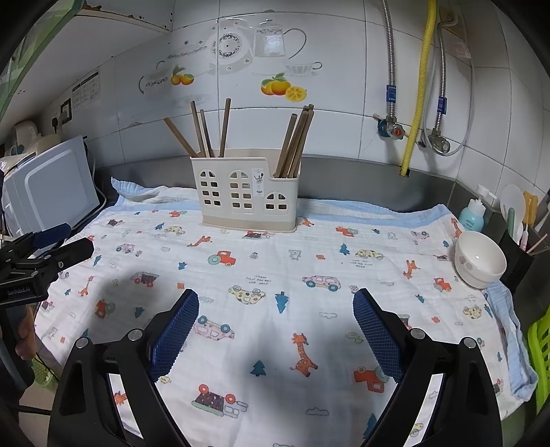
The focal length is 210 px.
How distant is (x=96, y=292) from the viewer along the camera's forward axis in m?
0.254

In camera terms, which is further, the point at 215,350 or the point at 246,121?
the point at 246,121

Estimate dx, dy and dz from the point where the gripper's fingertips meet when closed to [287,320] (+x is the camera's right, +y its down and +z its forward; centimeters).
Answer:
(1.5, 6.9, 11.5)

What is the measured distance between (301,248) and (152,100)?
51.7 cm

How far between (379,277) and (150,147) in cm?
61.8

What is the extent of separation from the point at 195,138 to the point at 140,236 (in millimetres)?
268

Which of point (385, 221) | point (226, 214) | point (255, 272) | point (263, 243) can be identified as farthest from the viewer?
point (385, 221)

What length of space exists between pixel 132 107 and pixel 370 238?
0.679 meters

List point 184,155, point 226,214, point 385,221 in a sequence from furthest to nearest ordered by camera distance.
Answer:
point 184,155, point 385,221, point 226,214

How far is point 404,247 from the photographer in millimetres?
355

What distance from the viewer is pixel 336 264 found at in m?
0.326

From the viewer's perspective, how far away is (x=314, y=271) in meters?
0.315

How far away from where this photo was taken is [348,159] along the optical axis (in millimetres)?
439

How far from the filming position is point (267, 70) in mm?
357

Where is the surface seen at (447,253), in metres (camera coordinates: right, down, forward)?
(0.361, 0.040, 0.333)

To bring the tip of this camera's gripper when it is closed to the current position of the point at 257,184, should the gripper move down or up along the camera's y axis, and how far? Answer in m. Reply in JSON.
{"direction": "up", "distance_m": 0.119}

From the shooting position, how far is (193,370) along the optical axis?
18.5 centimetres

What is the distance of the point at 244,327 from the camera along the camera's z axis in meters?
0.235

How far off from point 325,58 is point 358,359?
534 mm

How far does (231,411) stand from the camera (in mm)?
149

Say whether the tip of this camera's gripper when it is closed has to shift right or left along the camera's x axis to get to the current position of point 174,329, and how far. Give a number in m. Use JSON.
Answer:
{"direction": "left", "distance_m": 0.045}

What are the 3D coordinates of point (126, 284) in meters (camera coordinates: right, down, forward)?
(-0.241, 0.082, 0.277)

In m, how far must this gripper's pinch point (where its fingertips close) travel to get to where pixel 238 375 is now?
0.131

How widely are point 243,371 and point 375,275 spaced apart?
0.774ft

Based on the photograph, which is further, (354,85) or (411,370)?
(354,85)

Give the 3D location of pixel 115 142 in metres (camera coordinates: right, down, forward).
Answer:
(-0.482, -0.279, 0.464)
